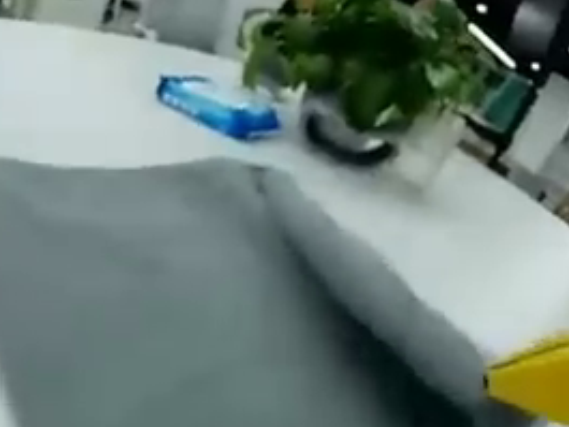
At what distance from the camera does point [441, 264] appear? Give it in centimetres.
Answer: 49.9 centimeters
What distance is point [207, 219] from the camera at? Give it in centimetres.
Answer: 36.6 centimeters
Is point [383, 56] less than 100 centimeters out from the lens? Answer yes or no.
Answer: Yes
